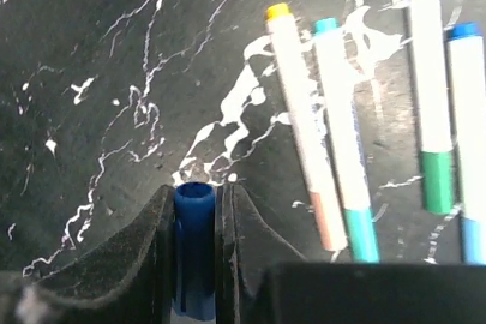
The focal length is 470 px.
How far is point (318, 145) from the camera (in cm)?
22.9
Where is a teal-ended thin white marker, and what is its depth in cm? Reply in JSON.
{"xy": [337, 84], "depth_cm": 22.5}
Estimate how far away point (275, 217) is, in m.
0.24
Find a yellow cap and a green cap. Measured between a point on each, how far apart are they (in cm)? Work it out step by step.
Yellow cap: at (276, 10), depth ≈ 22.5 cm
Green cap: at (436, 162), depth ≈ 22.1 cm
Offset in the image plane ≈ 10.4 cm
Depth offset = 22.5 - 22.1 = 0.4 cm
Distance = √(offset in the image plane² + depth offset²) = √(10.4² + 0.4²) = 10.4 cm
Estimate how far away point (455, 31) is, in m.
0.22
